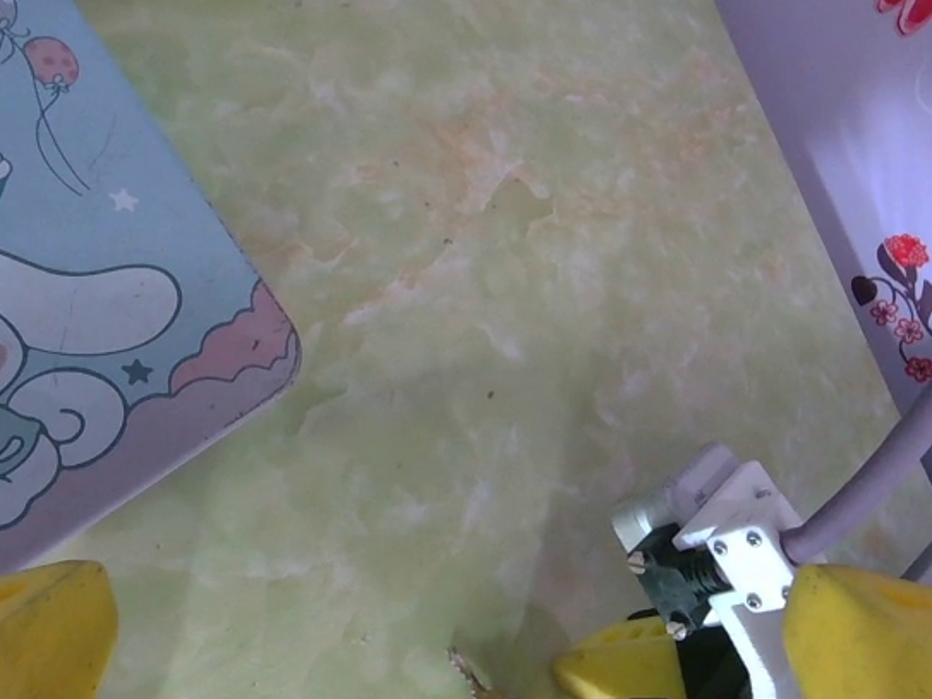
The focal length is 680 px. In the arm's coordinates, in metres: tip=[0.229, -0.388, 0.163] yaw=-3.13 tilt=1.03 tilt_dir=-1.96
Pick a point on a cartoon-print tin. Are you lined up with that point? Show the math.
Cartoon-print tin: pixel (28, 328)
Spot straight below the gripper: (194, 589)
Error right in the picture ≈ -0.059 m
Error up in the picture ≈ 0.047 m
Picture right, in the arm's axes = (cos(yaw), sin(yaw)) = (cos(-3.13), sin(-3.13)) = (-1.000, -0.012)
Picture up, in the arm's axes = (-sin(yaw), cos(yaw)) = (0.012, -1.000)
Move = error right × picture right + error up × picture up = -0.059 × (-1.000, -0.012) + 0.047 × (0.012, -1.000) = (0.060, -0.046) m
New position = tip + move = (0.229, -0.388) + (0.060, -0.046) = (0.289, -0.434) m
Length of the move = √(0.060² + (-0.046)²) = 0.076 m
Lined up (within 0.02 m)? 0.076 ≥ 0.02, so no
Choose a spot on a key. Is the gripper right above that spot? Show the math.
Key: pixel (479, 691)
Spot straight below the gripper: (194, 589)
Error right in the picture ≈ 0.108 m
Error up in the picture ≈ -0.030 m
Picture right, in the arm's axes = (cos(yaw), sin(yaw)) = (cos(-3.13), sin(-3.13)) = (-1.000, -0.012)
Picture up, in the arm's axes = (-sin(yaw), cos(yaw)) = (0.012, -1.000)
Move = error right × picture right + error up × picture up = 0.108 × (-1.000, -0.012) + (-0.030) × (0.012, -1.000) = (-0.108, 0.029) m
New position = tip + move = (0.229, -0.388) + (-0.108, 0.029) = (0.121, -0.359) m
Length of the move = √((-0.108)² + 0.029²) = 0.112 m
Lined up (within 0.02 m)? 0.112 ≥ 0.02, so no
